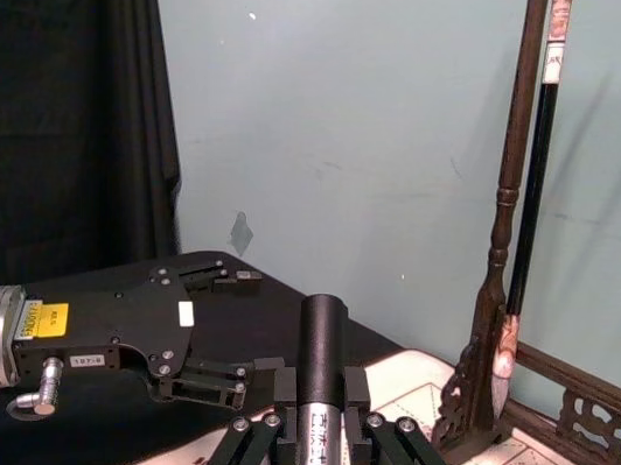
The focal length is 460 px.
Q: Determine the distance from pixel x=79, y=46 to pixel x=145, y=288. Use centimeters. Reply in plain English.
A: Around 67.3cm.
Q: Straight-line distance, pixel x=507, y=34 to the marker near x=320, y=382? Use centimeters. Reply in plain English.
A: Straight line: 35.0cm.
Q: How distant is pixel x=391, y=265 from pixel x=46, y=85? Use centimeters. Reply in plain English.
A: I'd say 63.7cm.
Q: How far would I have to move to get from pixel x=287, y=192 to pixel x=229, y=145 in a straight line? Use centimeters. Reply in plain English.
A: Somewhere around 16.2cm.
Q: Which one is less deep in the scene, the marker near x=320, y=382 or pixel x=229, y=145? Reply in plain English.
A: The marker near x=320, y=382 is closer to the camera.
